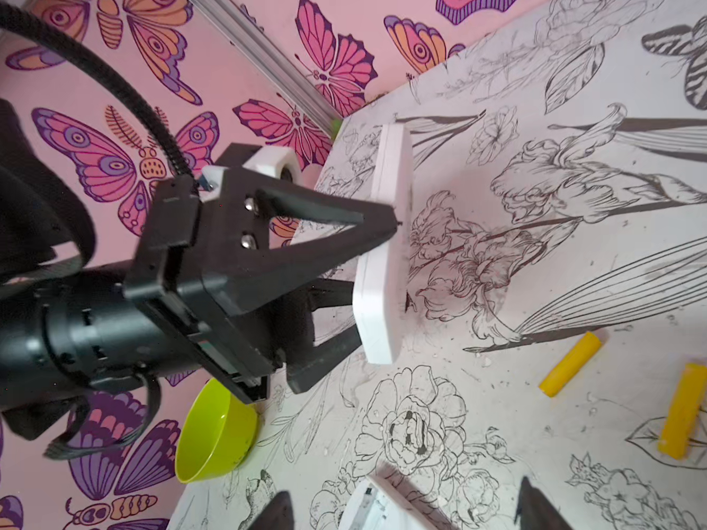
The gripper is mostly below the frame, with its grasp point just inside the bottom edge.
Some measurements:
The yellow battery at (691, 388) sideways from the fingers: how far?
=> Right 137 mm
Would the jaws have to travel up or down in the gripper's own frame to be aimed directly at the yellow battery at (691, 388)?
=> Down
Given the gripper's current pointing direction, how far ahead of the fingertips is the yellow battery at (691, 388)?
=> Around 72 mm
